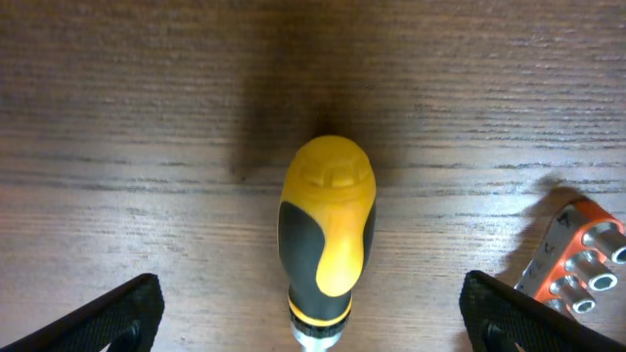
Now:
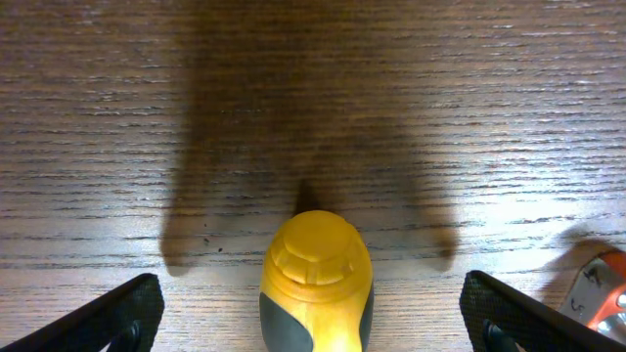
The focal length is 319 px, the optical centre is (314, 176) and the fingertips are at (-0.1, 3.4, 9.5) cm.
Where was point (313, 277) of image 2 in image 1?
[329, 180]
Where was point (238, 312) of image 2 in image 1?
[253, 242]
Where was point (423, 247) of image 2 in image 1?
[419, 186]
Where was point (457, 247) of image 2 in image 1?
[449, 188]
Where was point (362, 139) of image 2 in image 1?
[373, 81]
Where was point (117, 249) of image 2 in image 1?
[154, 174]
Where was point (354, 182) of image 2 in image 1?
[364, 120]
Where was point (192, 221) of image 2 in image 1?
[221, 150]
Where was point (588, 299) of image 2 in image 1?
[558, 241]
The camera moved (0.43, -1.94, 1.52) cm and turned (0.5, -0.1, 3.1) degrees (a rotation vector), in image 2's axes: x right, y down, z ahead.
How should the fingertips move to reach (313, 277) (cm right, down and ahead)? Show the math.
In image 1: (329, 180)
Lens distortion: small
Corrected for the turn = (329, 180) rotated by (-0.5, 0.1, -3.1) degrees = (330, 182)
Shift in y = 182 - 277 = -95 px
Pixels from centre = 182 - 176 = 6 px
Depth = (focal length * move down - pixels from centre * move ahead) / shift = (319 * (-1.94) - 6 * 1.52) / (-95) = (-618.86 - 9.12) / (-95) = -627.98 / (-95) = 6.6 cm
Right of the camera = (x - centre x) * depth / focal length = (313 - 314) * 6.6 / 319 = 0.0 cm
Down from the camera = (y - centre y) * depth / focal length = (277 - 176) * 6.6 / 319 = 2.1 cm
Offset = (right, down, depth) - fingertips = (0.0, 2.1, 6.6) - (-0.1, 3.4, 9.5) = (0.1, -1.3, -2.9) cm
Between the fingers? no
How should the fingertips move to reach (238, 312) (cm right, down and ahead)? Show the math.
In image 1: (253, 242)
Lens distortion: small
Corrected for the turn = (253, 242) rotated by (-0.5, 0.1, -3.1) degrees = (257, 248)
Shift in y = 248 - 312 = -64 px
Pixels from centre = 248 - 176 = 72 px
Depth = (focal length * move down - pixels from centre * move ahead) / shift = (319 * (-1.94) - 72 * 1.52) / (-64) = (-618.86 - 109.44) / (-64) = -728.3 / (-64) = 11.4 cm
Right of the camera = (x - centre x) * depth / focal length = (238 - 314) * 11.4 / 319 = -2.7 cm
Down from the camera = (y - centre y) * depth / focal length = (312 - 176) * 11.4 / 319 = 4.9 cm
Offset = (right, down, depth) - fingertips = (-2.7, 4.9, 11.4) - (-0.1, 3.4, 9.5) = (-2.6, 1.5, 1.9) cm
Between the fingers? no
